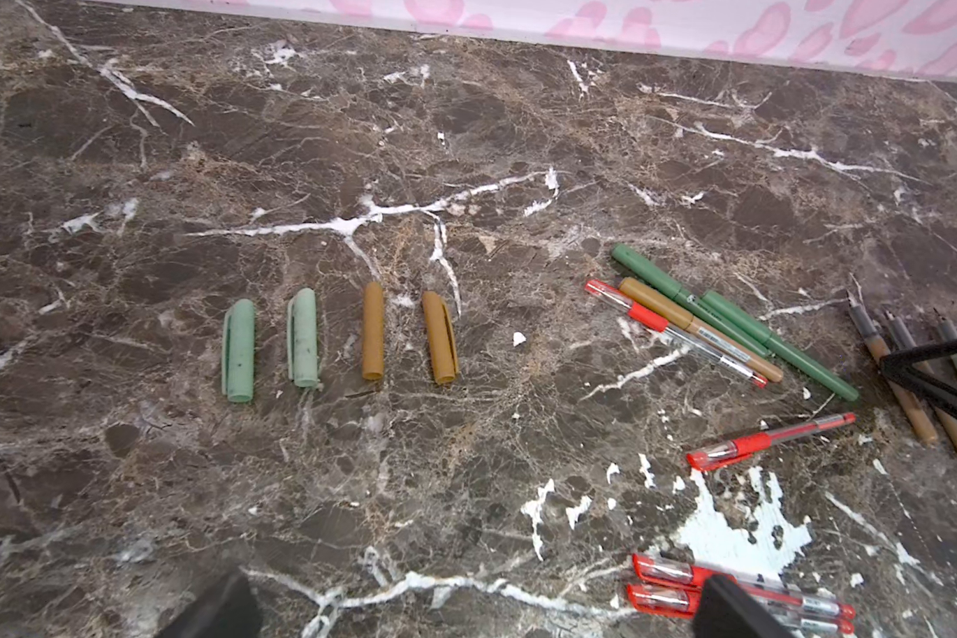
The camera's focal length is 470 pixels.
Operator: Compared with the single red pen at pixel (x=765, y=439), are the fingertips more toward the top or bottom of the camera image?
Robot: bottom
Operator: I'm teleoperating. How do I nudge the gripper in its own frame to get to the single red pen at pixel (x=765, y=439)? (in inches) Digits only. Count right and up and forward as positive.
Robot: (8.0, -4.8, 7.8)
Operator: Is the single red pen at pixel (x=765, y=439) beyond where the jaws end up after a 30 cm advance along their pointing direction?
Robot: no
